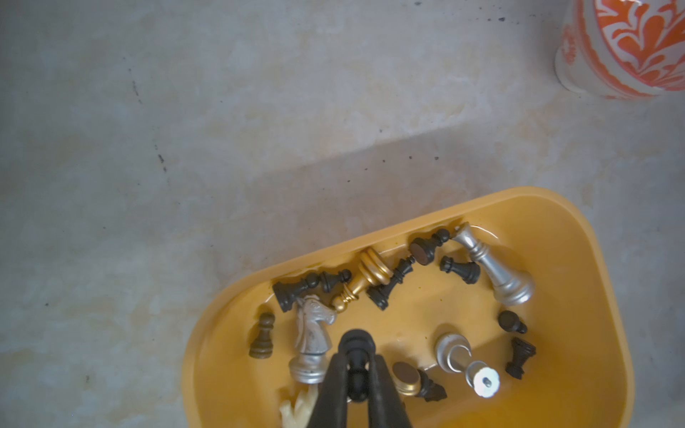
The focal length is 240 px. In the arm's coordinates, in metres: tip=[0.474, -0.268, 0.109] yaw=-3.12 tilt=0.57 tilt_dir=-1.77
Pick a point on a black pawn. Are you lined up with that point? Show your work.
Black pawn: at (356, 339)
Going straight down, the gripper lands at: (348, 358)
Offset right in the picture ≈ 0.003 m
Offset up in the picture ≈ 0.007 m
Picture right, in the arm's axes = (cos(yaw), sin(yaw)) = (cos(-3.12), sin(-3.12)) = (-1.000, -0.022)
Picture up, in the arm's axes = (-sin(yaw), cos(yaw)) = (0.022, -1.000)
Move = offset right * picture right + offset up * picture up = 0.003 * (-1.000, -0.022) + 0.007 * (0.022, -1.000) = (-0.003, -0.007) m
Goal = tip + move = (0.474, -0.268) + (-0.003, -0.007) = (0.471, -0.275) m
Length of the move = sqrt((-0.003)^2 + (-0.007)^2) = 0.008 m
Lined up (within 0.02 m)? 0.008 < 0.02, so yes
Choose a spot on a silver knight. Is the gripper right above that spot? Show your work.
Silver knight: at (313, 334)
Going straight down, the gripper lands at: (348, 358)
Offset right in the picture ≈ -0.013 m
Offset up in the picture ≈ -0.016 m, ignoring height (the point only appears above the landing spot because of the viewpoint)
Picture right, in the arm's axes = (cos(yaw), sin(yaw)) = (cos(-3.12), sin(-3.12)) = (-1.000, -0.022)
Picture up, in the arm's axes = (-sin(yaw), cos(yaw)) = (0.022, -1.000)
Move = offset right * picture right + offset up * picture up = -0.013 * (-1.000, -0.022) + (-0.016) * (0.022, -1.000) = (0.013, 0.016) m
Goal = tip + move = (0.474, -0.268) + (0.013, 0.016) = (0.487, -0.252) m
Length of the move = sqrt(0.013^2 + 0.016^2) = 0.021 m
Lined up (within 0.02 m)? 0.021 >= 0.02, so no
